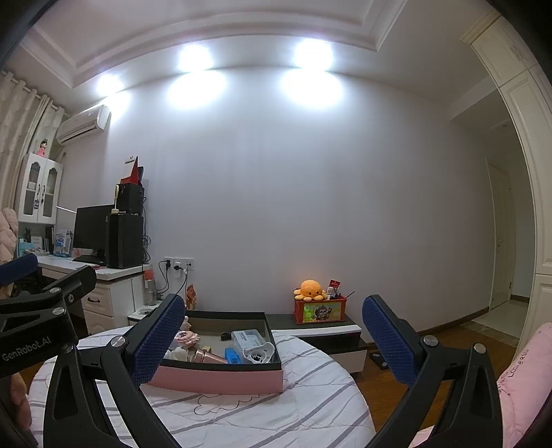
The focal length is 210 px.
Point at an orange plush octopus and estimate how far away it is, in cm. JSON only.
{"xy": [311, 289], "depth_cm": 130.9}
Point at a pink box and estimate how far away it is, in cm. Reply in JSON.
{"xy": [179, 375], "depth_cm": 24.3}
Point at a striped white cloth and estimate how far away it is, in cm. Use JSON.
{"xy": [321, 409], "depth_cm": 21.3}
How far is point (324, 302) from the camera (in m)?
1.299
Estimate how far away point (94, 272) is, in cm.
11.3
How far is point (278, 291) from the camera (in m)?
1.508
